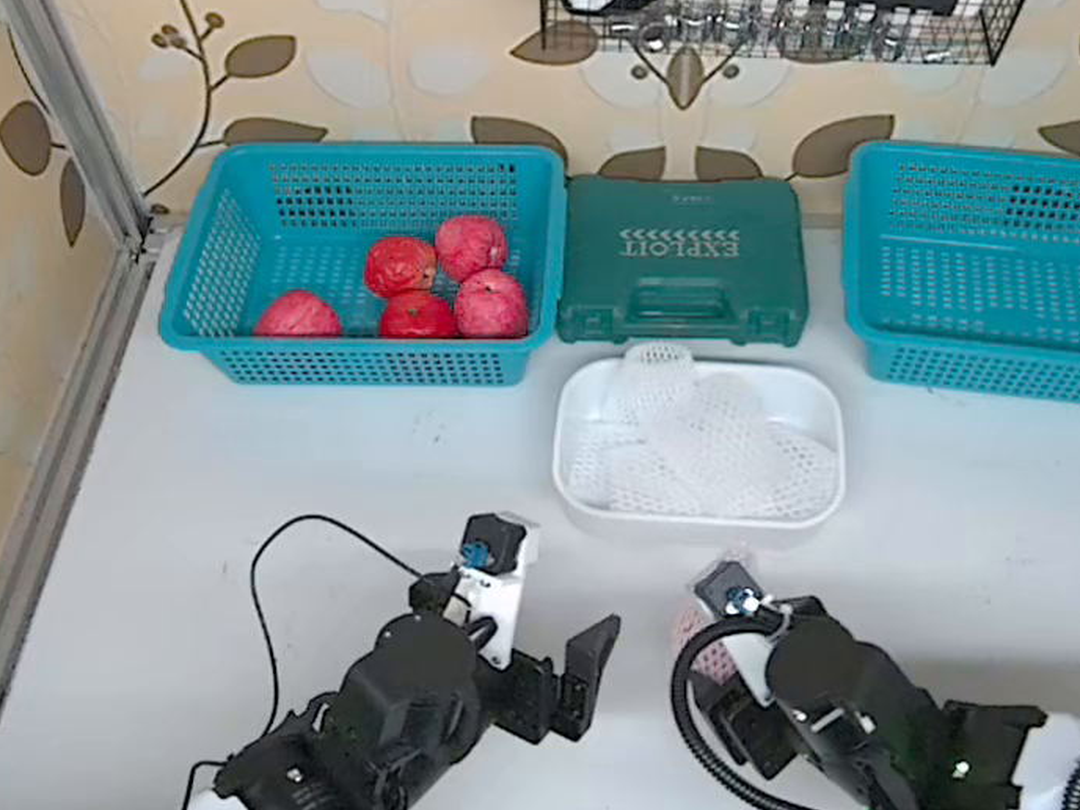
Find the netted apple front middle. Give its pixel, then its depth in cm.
(397, 266), 111.7 cm
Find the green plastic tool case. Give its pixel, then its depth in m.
(644, 259), 1.134 m
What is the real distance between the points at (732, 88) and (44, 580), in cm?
76.6
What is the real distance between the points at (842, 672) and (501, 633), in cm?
21.2
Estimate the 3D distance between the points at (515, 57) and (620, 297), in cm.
25.2
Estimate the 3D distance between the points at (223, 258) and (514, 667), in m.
0.583
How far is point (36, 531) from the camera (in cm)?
105.7
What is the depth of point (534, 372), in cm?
110.0
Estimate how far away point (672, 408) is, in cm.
100.9
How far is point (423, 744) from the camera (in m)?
0.639
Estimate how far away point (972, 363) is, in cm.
103.0
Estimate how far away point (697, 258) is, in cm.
113.5
